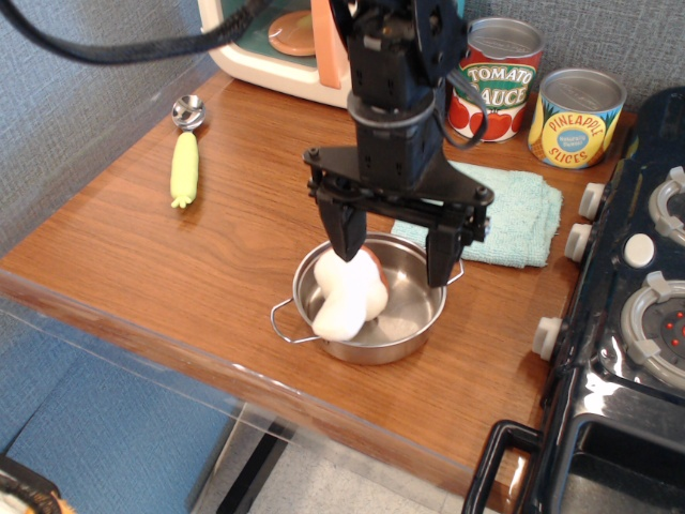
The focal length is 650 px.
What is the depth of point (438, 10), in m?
0.258
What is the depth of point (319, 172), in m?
0.351
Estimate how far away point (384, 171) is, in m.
0.314
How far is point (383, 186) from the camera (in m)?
0.322
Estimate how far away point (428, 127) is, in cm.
31.2
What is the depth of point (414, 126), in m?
0.287
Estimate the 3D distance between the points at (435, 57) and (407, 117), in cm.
2.8
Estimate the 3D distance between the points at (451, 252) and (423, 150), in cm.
5.3
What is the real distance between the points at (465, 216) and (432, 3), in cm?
11.0
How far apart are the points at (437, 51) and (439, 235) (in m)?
0.092
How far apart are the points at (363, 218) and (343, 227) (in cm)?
2.8
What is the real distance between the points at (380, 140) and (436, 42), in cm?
5.4
